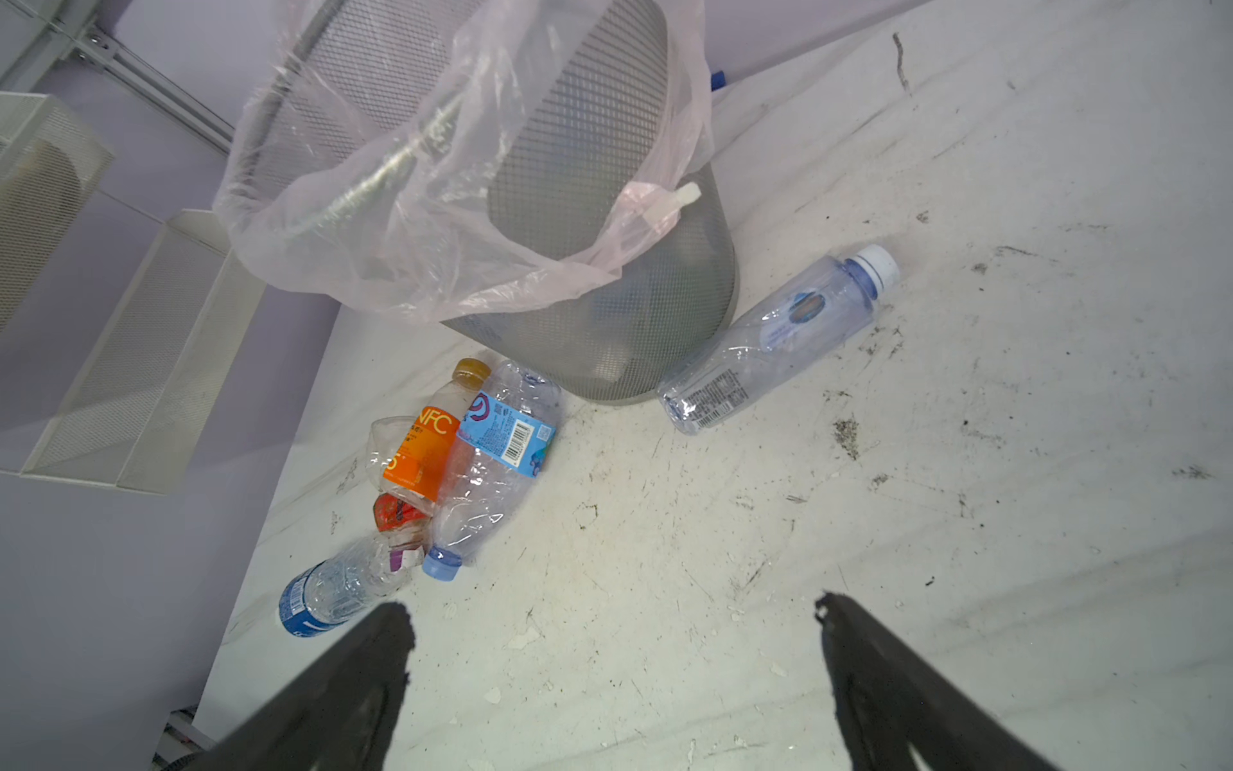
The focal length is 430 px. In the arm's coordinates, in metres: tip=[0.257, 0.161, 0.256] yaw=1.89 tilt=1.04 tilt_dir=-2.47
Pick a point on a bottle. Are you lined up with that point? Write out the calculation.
Bottle: at (819, 309)
Where the gripper would land, going straight down: (795, 612)
Offset right in the image: about 0.059 m
Offset up in the image: about 0.174 m
Image right, in the arm's axes = (cos(yaw), sin(yaw)) = (cos(1.89), sin(1.89)) = (-0.314, 0.949)
Image up, in the arm's axes = (-sin(yaw), cos(yaw)) = (-0.949, -0.314)
Move = offset right * image right + offset up * image up = 0.059 * (-0.314, 0.949) + 0.174 * (-0.949, -0.314) = (-0.184, 0.001) m
Target = tip + move = (0.257, 0.161) + (-0.184, 0.001) = (0.073, 0.162) m
Length of the move = sqrt((-0.184)^2 + 0.001^2) = 0.184 m
Lined up (within 0.02 m)? 0.184 >= 0.02, so no
